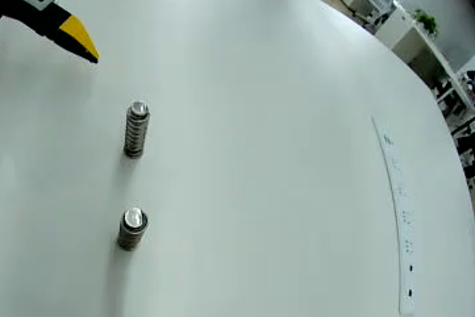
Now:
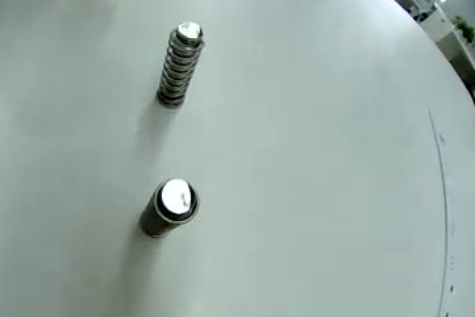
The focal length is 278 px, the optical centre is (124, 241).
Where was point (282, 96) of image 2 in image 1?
[223, 134]
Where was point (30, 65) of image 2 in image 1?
[28, 129]
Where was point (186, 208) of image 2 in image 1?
[140, 225]
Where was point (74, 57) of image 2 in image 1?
[61, 121]
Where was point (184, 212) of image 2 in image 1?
[140, 227]
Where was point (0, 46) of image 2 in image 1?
[2, 112]
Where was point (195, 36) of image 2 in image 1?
[143, 111]
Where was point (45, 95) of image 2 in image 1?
[42, 153]
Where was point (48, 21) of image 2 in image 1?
[37, 90]
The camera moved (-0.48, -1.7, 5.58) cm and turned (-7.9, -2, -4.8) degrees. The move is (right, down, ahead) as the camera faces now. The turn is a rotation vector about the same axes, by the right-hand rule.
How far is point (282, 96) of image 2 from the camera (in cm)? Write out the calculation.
In image 1: (223, 134)
Lens distortion: too large to triangulate
Depth by eye ≈ 15.2 cm
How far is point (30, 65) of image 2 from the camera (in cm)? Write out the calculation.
In image 1: (28, 129)
Lens distortion: too large to triangulate
Depth by eye ≈ 15.0 cm
